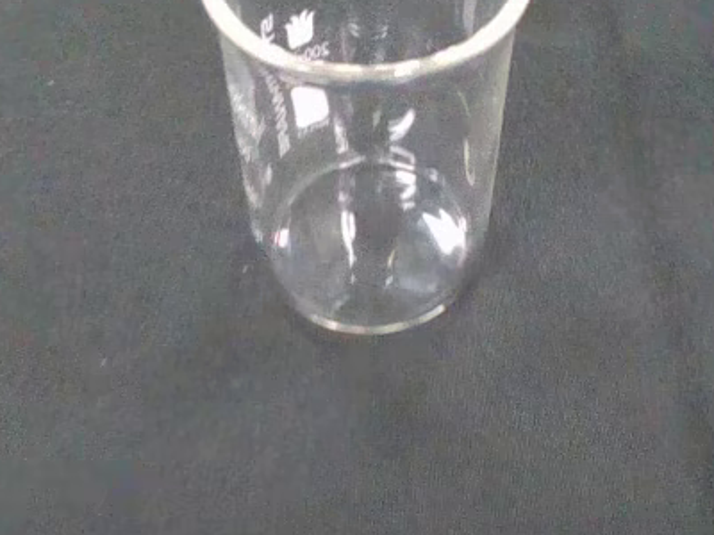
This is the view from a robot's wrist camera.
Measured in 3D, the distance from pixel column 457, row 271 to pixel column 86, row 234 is 10.8 centimeters.
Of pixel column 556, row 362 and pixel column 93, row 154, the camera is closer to pixel column 556, row 362.
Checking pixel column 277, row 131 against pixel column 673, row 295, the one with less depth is pixel column 277, row 131.
